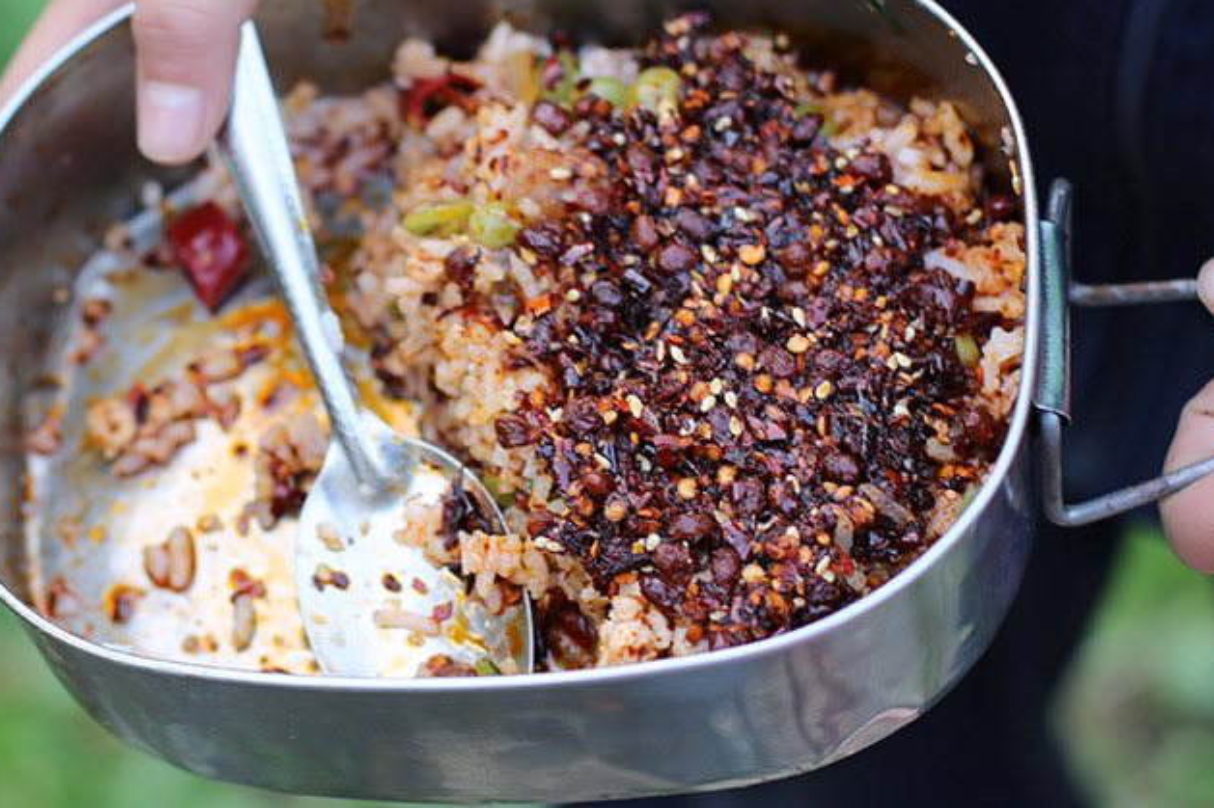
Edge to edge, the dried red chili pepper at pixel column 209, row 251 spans 1.4 cm.
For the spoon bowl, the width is 4.1 cm.
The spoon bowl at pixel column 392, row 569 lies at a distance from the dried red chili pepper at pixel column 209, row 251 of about 8.9 cm.
